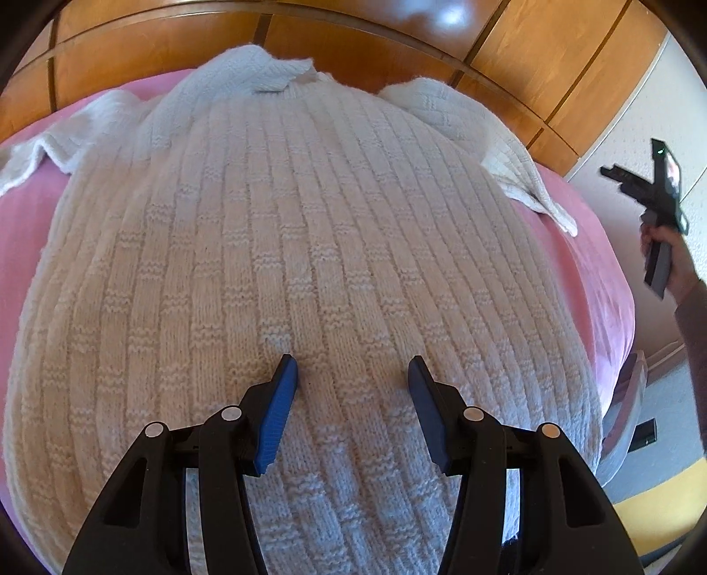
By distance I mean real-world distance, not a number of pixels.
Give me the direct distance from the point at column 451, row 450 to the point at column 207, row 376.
9.0 cm
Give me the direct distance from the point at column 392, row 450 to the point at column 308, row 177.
15.2 cm
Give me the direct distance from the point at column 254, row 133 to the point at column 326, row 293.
14.0 cm
